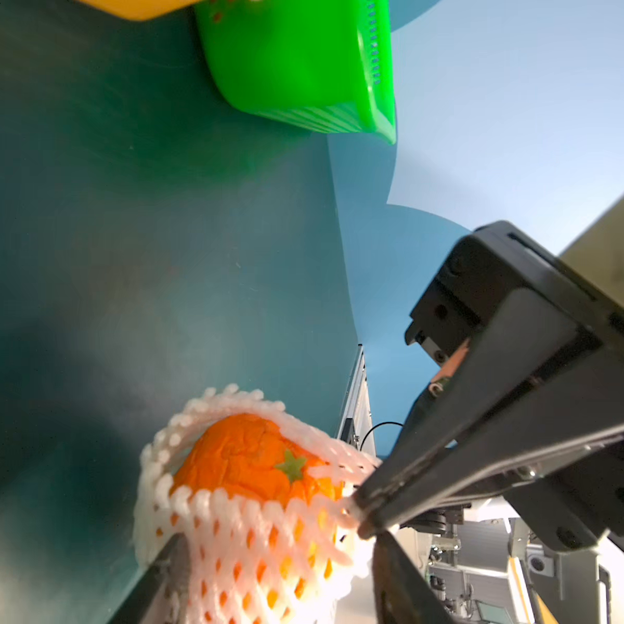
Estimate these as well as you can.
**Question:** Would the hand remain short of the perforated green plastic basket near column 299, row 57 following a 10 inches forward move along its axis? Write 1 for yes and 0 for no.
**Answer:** 0

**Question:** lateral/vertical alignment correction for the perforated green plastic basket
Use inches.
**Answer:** Translate 0.4 inches right and 4.9 inches up.

